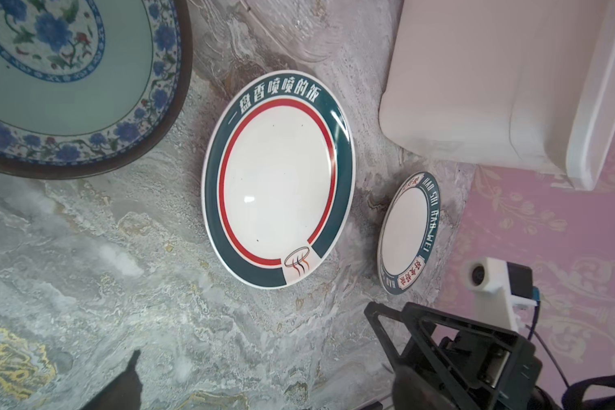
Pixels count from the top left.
Would nudging the camera rightward bring the white dark-rimmed plate @ (409, 231) closer to the middle of the view?

yes

Where would the white dark-rimmed plate @ (409, 231) land, bottom or top, once the image is given a quarter-turn counterclockwise?

top

